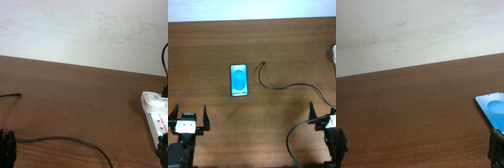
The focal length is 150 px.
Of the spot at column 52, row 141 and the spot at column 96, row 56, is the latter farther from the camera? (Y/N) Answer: Y
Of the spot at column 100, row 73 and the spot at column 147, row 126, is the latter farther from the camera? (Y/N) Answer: N
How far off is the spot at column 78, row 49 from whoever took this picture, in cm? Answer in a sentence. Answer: From the viewpoint of this photo, the spot at column 78, row 49 is 60.2 cm away.
